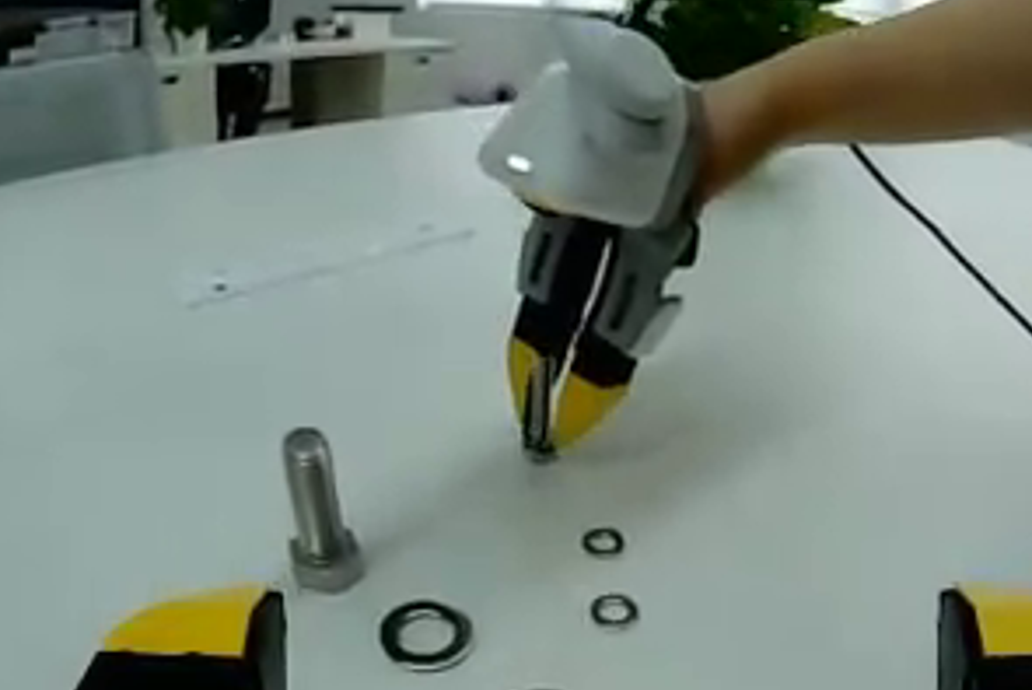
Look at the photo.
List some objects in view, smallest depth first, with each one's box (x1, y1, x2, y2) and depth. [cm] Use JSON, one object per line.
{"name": "silver metal bolt", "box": [283, 427, 364, 592], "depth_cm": 26.9}
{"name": "white desk", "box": [157, 35, 451, 147], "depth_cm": 303.0}

